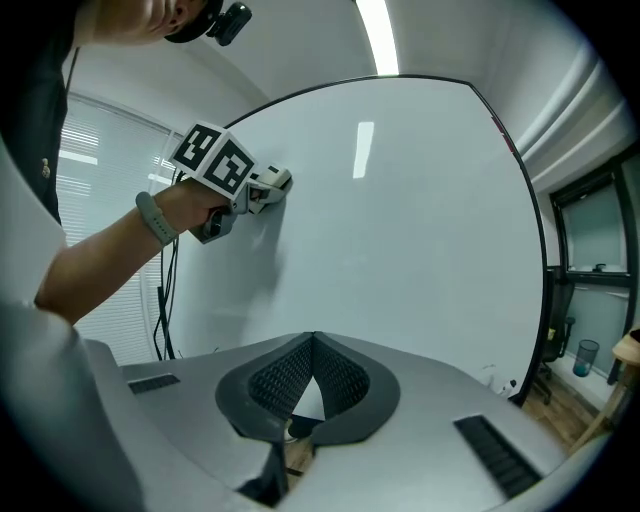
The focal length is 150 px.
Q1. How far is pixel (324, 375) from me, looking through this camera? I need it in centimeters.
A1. About 8.2 centimeters.

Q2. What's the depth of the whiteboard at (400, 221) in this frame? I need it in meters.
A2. 0.229 meters.

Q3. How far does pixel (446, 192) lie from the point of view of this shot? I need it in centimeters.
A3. Somewhere near 20.8 centimeters.

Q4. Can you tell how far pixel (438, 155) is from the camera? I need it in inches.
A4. Its depth is about 8.4 inches.

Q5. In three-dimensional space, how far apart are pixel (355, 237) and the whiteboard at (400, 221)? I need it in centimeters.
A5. Straight line: 8.0 centimeters.

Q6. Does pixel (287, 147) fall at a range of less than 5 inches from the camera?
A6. No.

